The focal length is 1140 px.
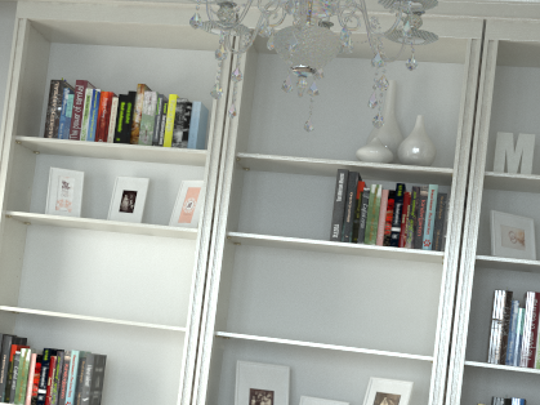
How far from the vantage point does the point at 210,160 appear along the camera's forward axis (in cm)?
468

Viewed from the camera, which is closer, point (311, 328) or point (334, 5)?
point (334, 5)

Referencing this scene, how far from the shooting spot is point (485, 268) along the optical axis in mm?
4823

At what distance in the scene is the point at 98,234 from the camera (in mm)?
5088

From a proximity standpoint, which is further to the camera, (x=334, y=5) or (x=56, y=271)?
(x=56, y=271)

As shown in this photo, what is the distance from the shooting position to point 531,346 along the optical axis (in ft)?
14.6

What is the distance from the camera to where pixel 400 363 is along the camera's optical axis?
4815 mm

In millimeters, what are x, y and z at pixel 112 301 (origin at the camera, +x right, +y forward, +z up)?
(-698, 5035, -438)

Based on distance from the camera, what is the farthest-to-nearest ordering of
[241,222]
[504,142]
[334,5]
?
[241,222] > [504,142] > [334,5]

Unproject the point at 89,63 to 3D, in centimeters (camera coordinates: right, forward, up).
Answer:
(-82, 521, 63)

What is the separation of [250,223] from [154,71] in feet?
2.71

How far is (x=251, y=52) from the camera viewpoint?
4950 mm

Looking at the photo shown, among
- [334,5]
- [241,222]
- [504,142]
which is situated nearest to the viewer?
[334,5]

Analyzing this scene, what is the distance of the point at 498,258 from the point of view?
4.49 metres

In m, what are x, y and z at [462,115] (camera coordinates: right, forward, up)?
(0.73, 4.55, 0.33)

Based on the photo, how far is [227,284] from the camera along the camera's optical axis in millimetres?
4882

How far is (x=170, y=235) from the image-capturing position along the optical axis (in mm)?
4936

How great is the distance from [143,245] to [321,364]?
37.0 inches

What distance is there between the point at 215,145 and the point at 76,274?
0.94 metres

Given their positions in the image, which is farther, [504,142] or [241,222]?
[241,222]

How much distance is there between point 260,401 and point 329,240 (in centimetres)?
75

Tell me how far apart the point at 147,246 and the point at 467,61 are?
1563 millimetres

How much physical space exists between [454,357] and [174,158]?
1442 millimetres
